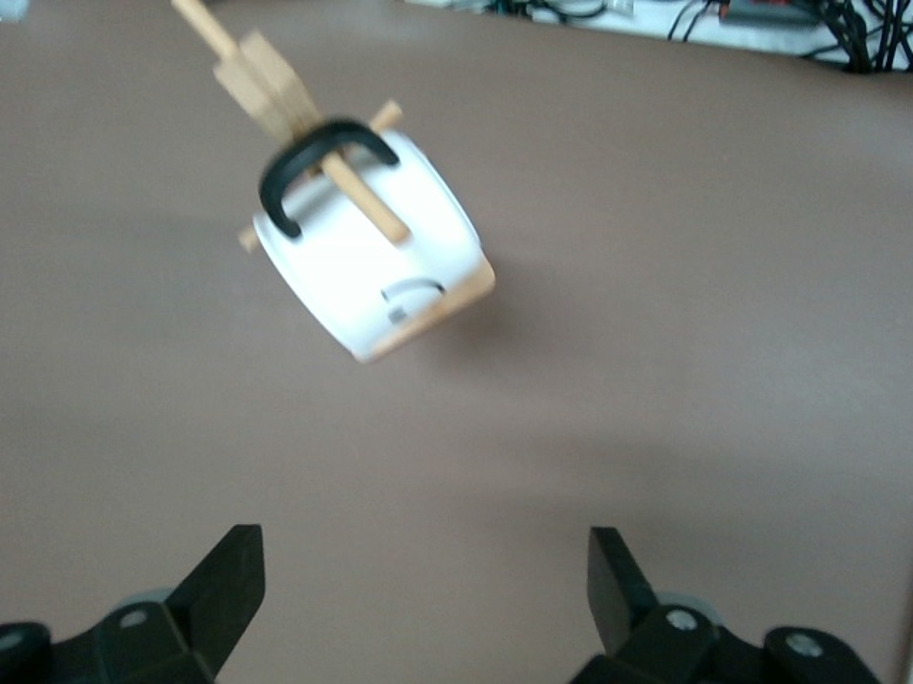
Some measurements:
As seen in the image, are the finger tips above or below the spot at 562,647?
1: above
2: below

1: above

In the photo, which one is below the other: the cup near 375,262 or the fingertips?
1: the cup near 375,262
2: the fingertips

2: the fingertips

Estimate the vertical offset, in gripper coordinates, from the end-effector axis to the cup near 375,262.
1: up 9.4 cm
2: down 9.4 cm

1: up 9.4 cm

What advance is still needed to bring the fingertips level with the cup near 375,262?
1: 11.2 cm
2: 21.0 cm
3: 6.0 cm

1: 11.2 cm

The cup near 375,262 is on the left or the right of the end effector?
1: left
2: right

1: left

